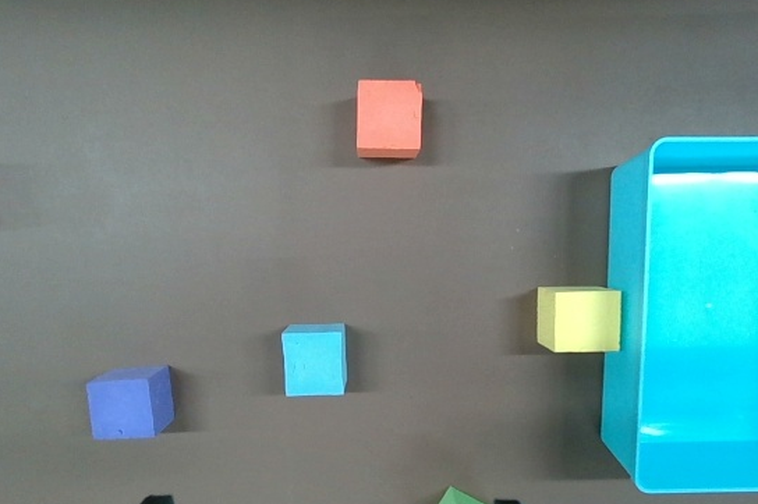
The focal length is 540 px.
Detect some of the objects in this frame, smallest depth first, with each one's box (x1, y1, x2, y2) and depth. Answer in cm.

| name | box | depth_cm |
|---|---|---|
| orange cube | [357, 79, 422, 159] | 49.3 |
| yellow cube | [536, 287, 621, 352] | 51.9 |
| light blue cube | [281, 323, 347, 397] | 52.5 |
| light blue cube | [86, 366, 174, 440] | 53.1 |

